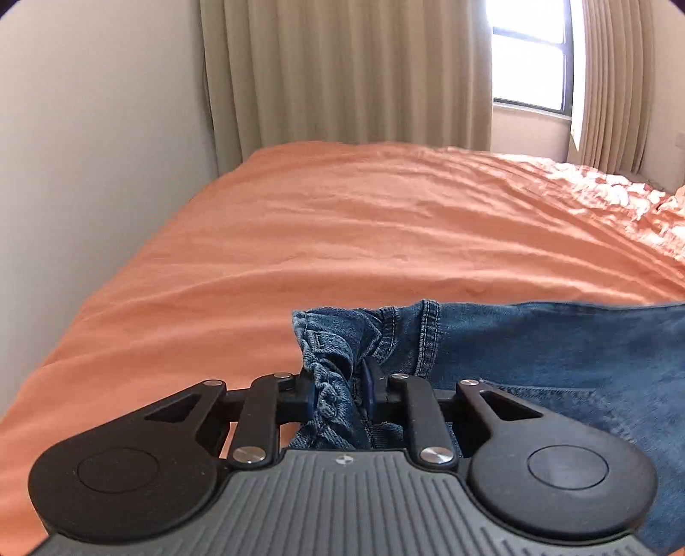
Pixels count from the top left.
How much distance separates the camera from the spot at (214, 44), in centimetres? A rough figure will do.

118cm.

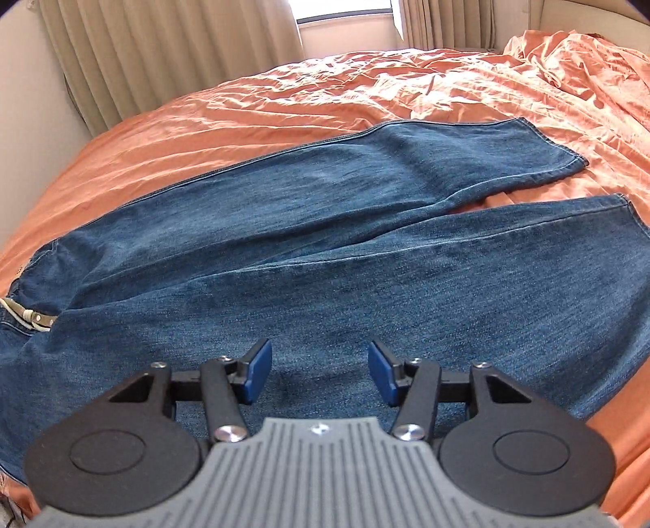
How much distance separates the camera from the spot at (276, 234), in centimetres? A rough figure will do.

27cm.

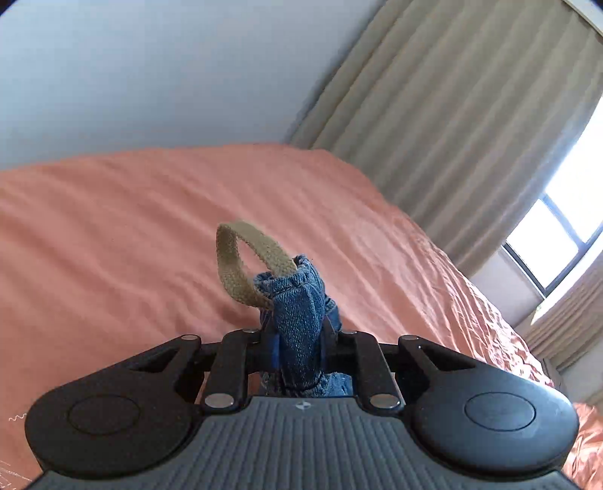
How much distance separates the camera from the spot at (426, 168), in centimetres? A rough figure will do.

144cm.

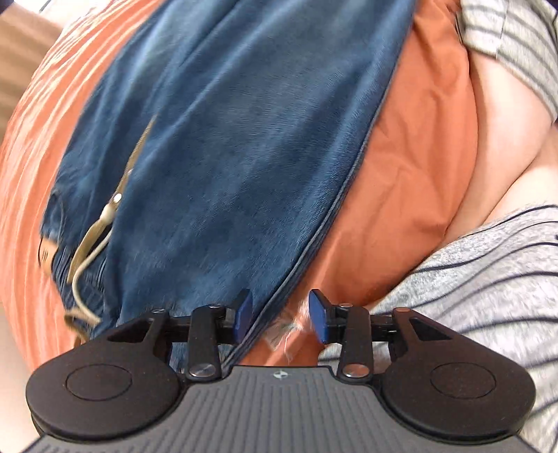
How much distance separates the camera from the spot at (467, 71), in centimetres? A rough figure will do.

16cm.

